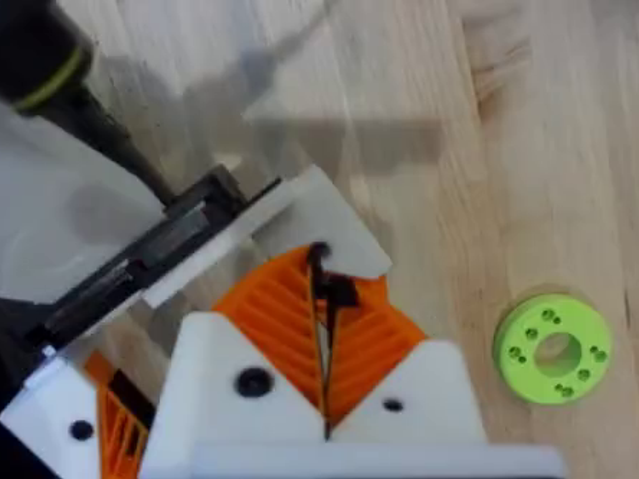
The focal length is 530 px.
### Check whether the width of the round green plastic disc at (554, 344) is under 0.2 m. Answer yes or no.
Yes

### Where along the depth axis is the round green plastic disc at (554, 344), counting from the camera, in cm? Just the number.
42.3

